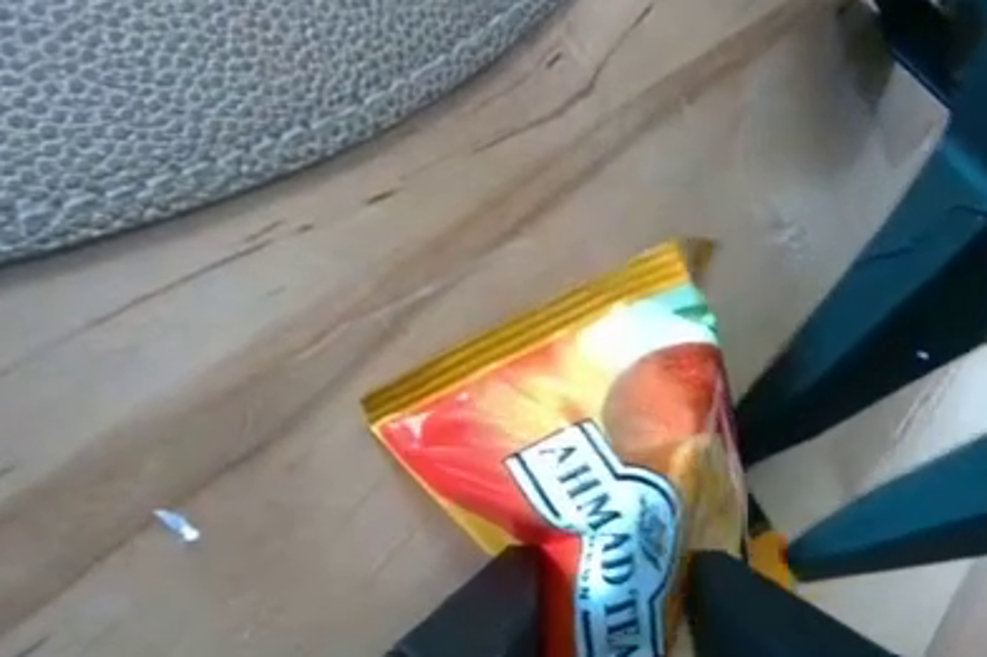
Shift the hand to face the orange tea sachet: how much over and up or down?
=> left by 1.0 cm, up by 2.4 cm
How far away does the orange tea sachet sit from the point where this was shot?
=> about 9.9 cm
